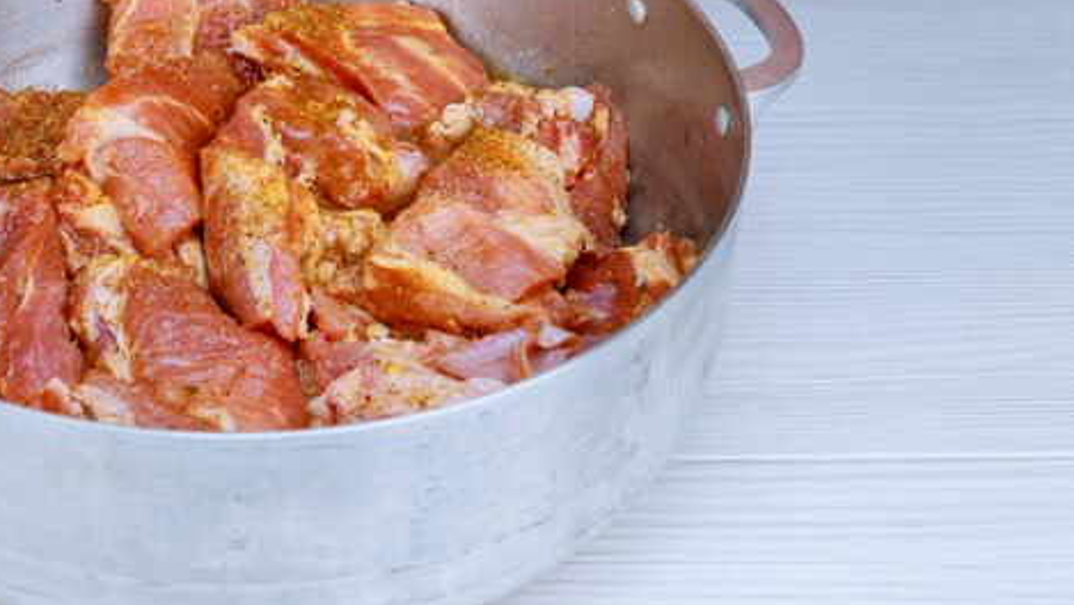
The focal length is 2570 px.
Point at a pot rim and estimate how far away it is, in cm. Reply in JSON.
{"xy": [301, 431], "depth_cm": 71.4}
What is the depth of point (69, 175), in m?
0.930
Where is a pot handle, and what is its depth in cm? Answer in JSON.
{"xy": [759, 14], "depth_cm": 90.2}
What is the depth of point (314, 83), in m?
0.984
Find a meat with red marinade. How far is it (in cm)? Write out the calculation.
Pixel: (369, 56)
Opposite edges: (239, 30), (486, 81)
Span in pixels = sqrt((486 - 239)^2 + (81 - 30)^2) = 252 px
Physical span: about 9.8 cm
Depth = focal length * physical span / span in pixels = 2570 * 9.8 / 252 = 99.9 cm
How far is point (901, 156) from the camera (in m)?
1.014
